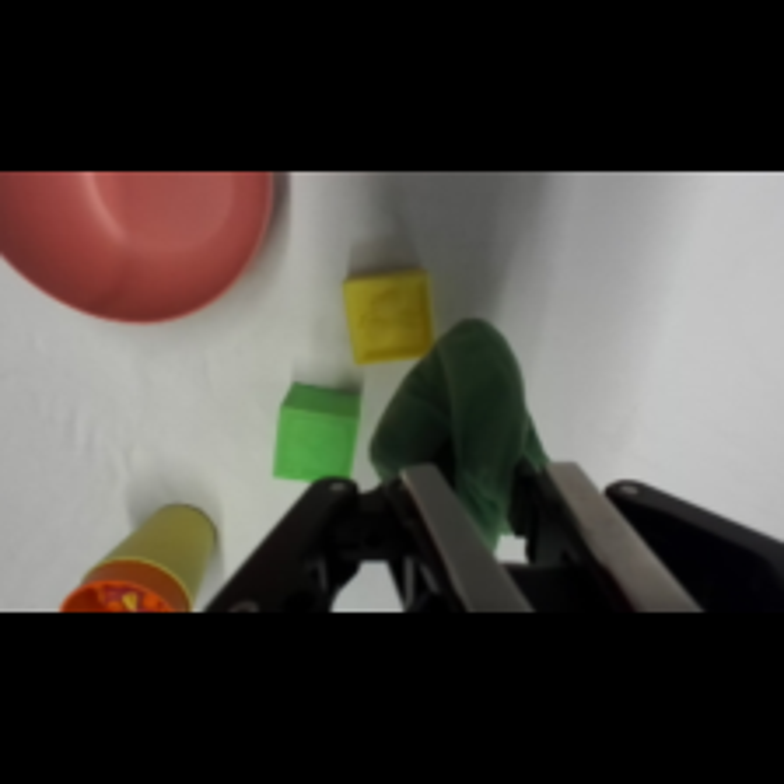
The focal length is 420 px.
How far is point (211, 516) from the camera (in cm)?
37.8
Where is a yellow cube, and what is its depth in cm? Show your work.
Pixel: (390, 316)
Edges: (385, 274), (395, 358)
Size in pixels = √((395 - 385)² + (358 - 274)²) = 85 px
Actual size ≈ 5.4 cm
Depth = focal length × actual size / size in pixels = 420 × 5.4 / 85 = 26.7 cm
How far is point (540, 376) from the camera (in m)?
0.342
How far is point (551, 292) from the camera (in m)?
0.321
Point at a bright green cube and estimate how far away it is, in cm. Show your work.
Pixel: (316, 432)
Edges: (282, 430), (355, 441)
Size in pixels = √((355 - 282)² + (441 - 430)²) = 74 px
Actual size ≈ 5.2 cm
Depth = focal length × actual size / size in pixels = 420 × 5.2 / 74 = 29.5 cm
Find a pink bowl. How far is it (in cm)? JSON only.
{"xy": [120, 246], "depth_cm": 29.7}
